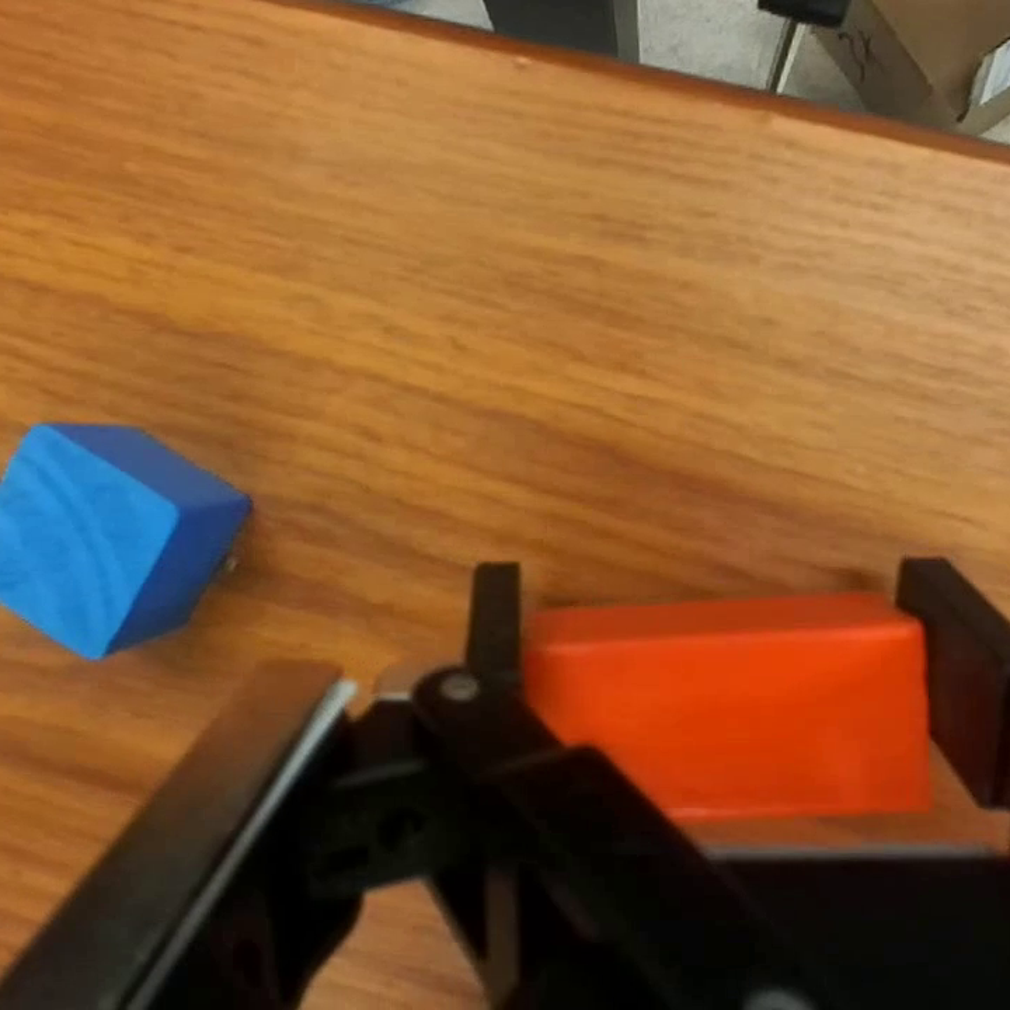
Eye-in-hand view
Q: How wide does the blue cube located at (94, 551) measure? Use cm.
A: My estimate is 4.0 centimetres.
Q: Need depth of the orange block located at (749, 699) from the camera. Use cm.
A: 15.4 centimetres from the camera.
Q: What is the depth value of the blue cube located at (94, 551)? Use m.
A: Roughly 0.174 metres from the viewpoint.
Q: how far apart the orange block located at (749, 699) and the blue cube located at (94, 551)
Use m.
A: I get 0.111 metres.
